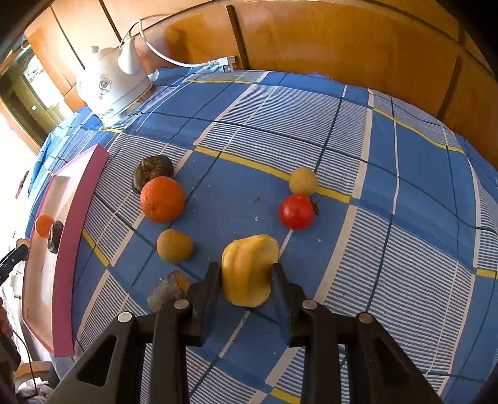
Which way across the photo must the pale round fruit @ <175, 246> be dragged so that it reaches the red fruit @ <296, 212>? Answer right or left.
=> Right
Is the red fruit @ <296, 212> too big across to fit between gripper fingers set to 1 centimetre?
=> Yes
